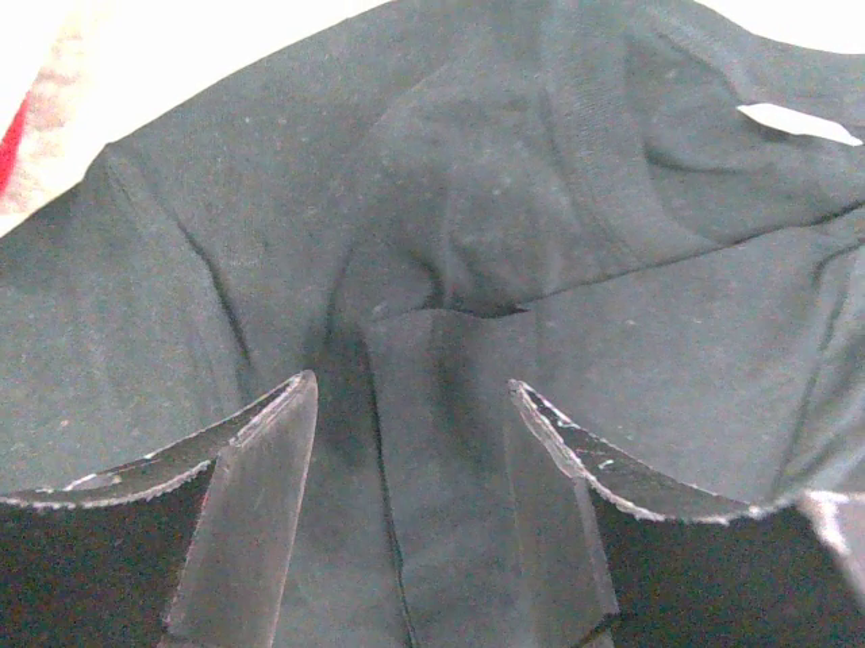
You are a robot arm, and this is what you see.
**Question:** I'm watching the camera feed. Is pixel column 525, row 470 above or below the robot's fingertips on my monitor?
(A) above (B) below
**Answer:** B

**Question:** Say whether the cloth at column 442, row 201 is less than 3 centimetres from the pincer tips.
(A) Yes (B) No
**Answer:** B

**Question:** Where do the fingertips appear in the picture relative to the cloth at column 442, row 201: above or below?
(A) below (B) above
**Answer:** A

